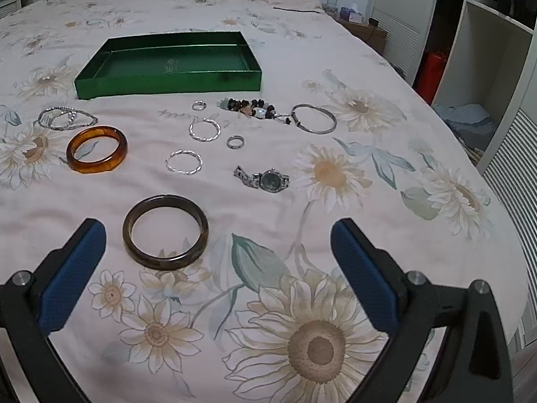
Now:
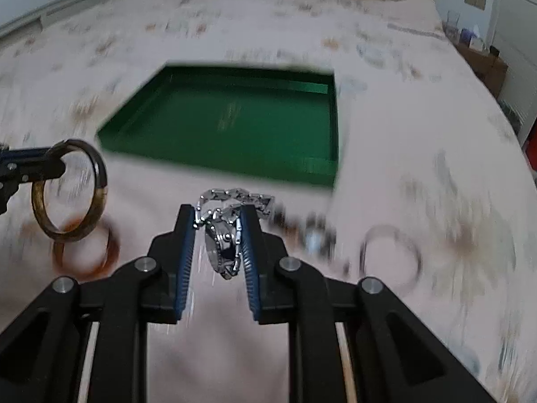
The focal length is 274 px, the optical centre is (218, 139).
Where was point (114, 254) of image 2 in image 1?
[124, 146]
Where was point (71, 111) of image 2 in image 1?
[33, 82]
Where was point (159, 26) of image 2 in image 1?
[79, 23]
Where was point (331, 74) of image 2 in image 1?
[238, 33]
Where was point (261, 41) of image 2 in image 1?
[173, 24]
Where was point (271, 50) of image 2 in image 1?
[184, 28]
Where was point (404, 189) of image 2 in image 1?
[307, 86]
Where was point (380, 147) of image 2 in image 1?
[284, 70]
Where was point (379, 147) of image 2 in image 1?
[283, 70]
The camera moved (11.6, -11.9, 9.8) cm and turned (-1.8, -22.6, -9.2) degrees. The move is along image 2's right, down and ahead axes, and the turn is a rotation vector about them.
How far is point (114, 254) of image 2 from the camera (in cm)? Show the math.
Same point in image 1: (124, 146)
Lens distortion: too large to triangulate
Depth by eye ≈ 22.7 cm
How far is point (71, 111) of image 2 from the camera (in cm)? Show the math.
Same point in image 1: (33, 82)
Lens distortion: too large to triangulate
Depth by eye ≈ 43.8 cm
